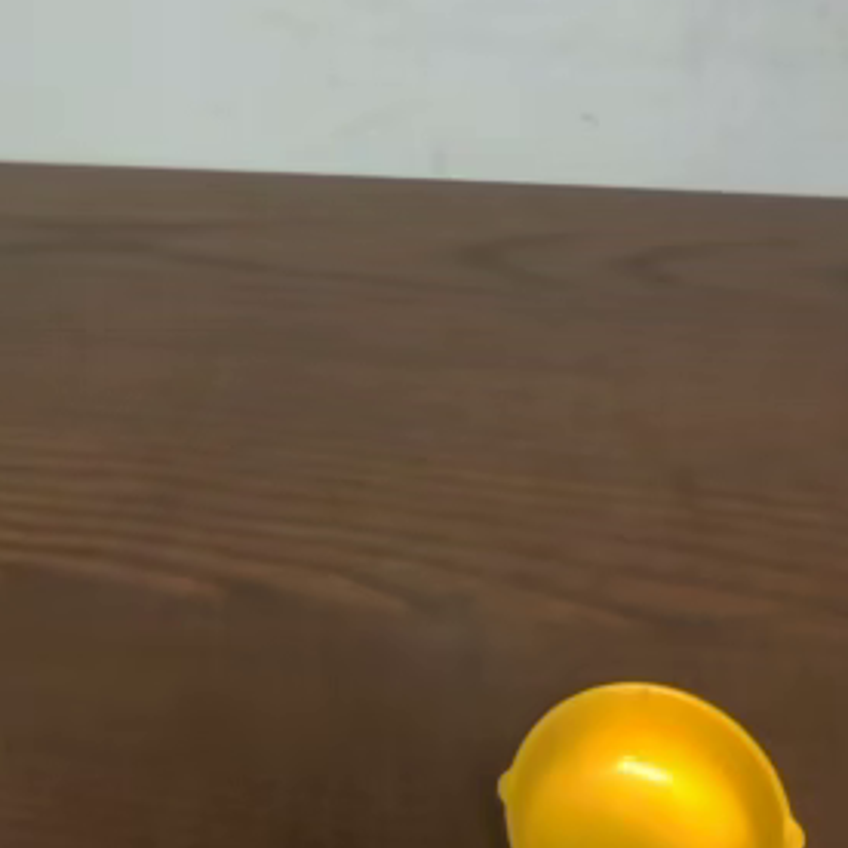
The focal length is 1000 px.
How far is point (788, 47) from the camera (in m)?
0.562
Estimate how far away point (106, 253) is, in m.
0.515
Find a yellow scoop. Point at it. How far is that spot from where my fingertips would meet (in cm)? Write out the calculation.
Where the fingertips would meet: at (426, 697), depth ≈ 9.5 cm
Yellow scoop: at (643, 788), depth ≈ 26.1 cm
Forward = object depth - fingertip depth = 26.1 - 9.5 = 16.6 cm
Right of the fingertips ≈ 5.5 cm
Down from the fingertips ≈ 8.3 cm
Distance = √(forward² + right² + down²) = √(16.6² + 5.5² + 8.3²) = 19.4 cm
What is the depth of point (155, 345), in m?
0.440
